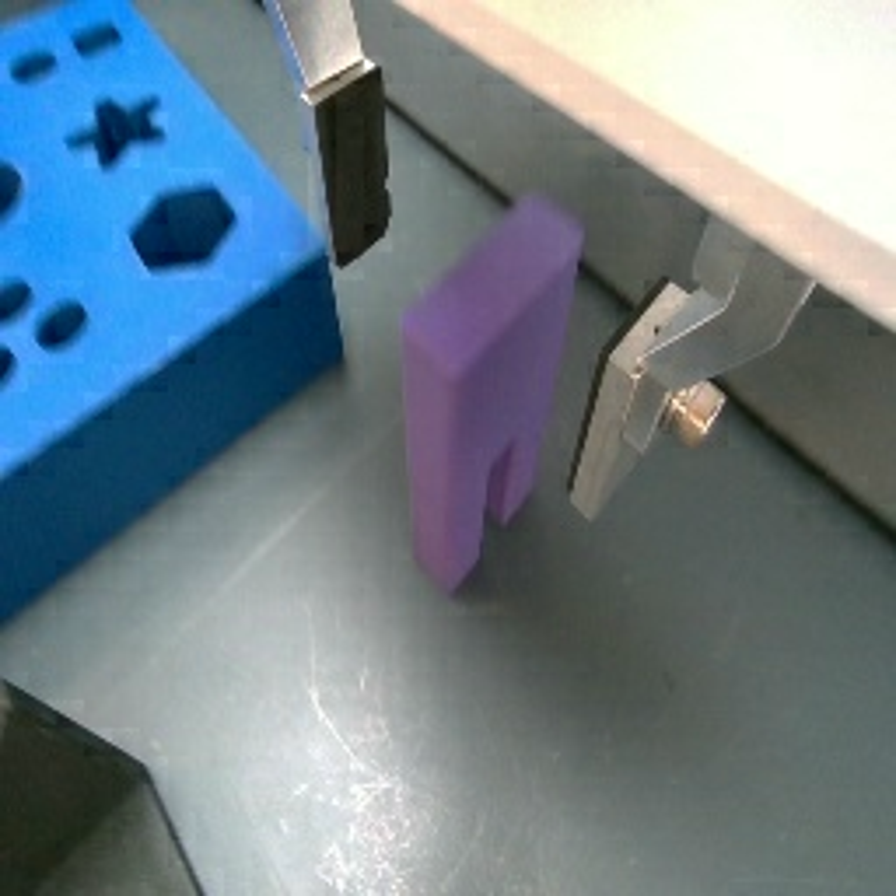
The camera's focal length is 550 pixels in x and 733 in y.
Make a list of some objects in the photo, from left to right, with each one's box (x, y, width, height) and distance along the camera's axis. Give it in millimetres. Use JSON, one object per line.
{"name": "blue shape sorter block", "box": [0, 0, 343, 620], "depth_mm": 209}
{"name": "purple block", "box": [402, 196, 182, 396], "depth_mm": 131}

